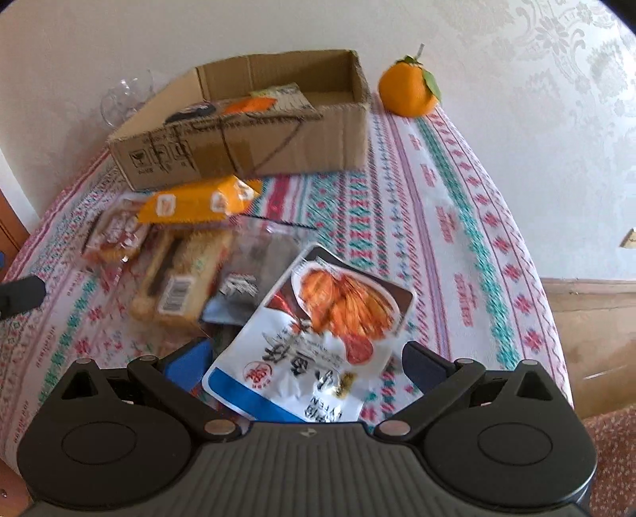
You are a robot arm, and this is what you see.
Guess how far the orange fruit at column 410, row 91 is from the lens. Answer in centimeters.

31.0 centimeters

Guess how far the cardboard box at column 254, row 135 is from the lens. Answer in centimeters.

21.7 centimeters

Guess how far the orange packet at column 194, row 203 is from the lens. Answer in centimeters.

17.5 centimeters

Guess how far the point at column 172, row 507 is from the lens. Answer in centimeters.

3.2 centimeters

